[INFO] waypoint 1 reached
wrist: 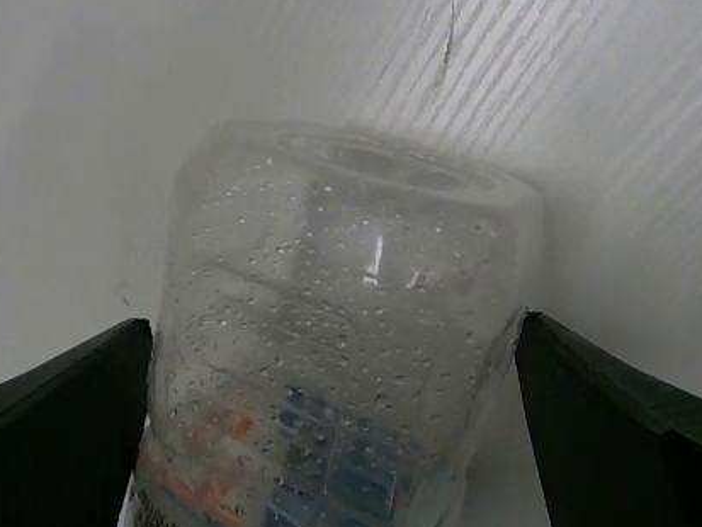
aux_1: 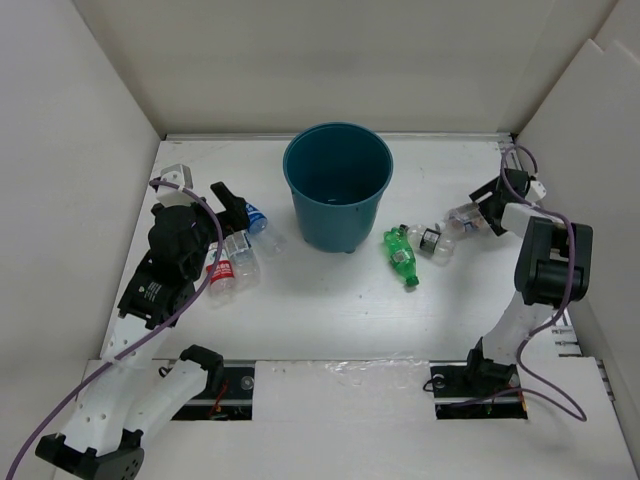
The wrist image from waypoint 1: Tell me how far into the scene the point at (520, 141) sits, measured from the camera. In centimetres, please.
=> 15.1 centimetres
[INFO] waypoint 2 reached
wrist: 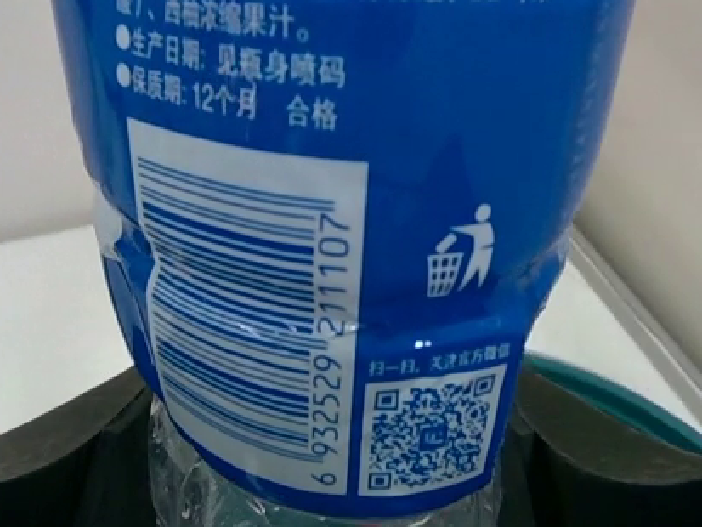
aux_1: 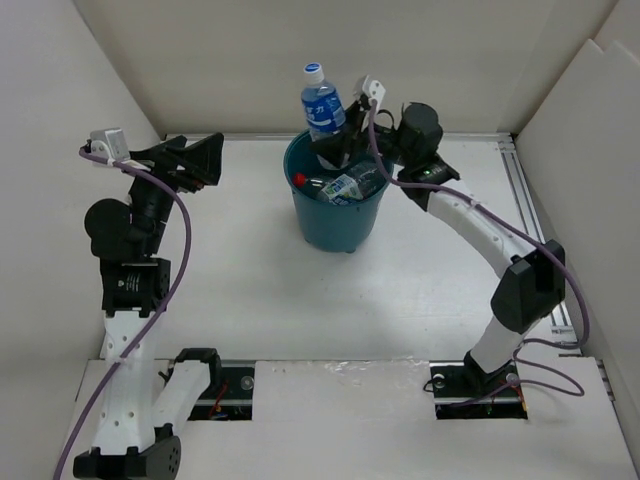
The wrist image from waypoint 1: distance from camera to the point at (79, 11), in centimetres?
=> 18.8 centimetres
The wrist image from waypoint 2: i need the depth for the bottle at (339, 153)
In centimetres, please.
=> 5.4 centimetres
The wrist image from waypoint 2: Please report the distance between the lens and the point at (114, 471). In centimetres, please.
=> 8.4 centimetres
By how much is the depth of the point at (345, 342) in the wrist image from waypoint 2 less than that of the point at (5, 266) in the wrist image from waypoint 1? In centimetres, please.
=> 15.5 centimetres
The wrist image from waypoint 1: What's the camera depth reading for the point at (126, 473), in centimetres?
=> 13.2 centimetres
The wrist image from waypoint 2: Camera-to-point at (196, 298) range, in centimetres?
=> 6.4 centimetres
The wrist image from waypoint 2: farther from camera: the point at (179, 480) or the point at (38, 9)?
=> the point at (38, 9)
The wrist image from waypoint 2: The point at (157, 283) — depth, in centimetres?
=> 6.6 centimetres
